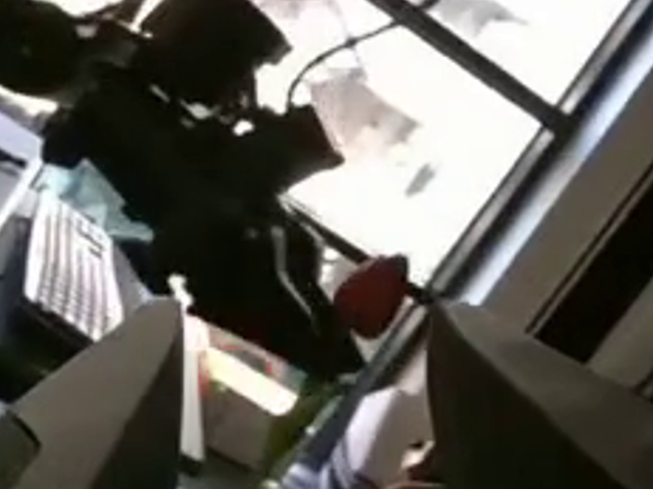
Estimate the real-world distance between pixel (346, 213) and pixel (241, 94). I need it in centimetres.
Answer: Approximately 311.8 cm
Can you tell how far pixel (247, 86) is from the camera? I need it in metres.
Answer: Approximately 0.495 m
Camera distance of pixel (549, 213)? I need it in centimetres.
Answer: Approximately 343.1 cm
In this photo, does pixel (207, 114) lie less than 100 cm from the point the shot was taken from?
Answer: Yes
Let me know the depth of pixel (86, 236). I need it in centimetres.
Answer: Approximately 134.3 cm
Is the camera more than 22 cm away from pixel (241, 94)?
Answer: Yes
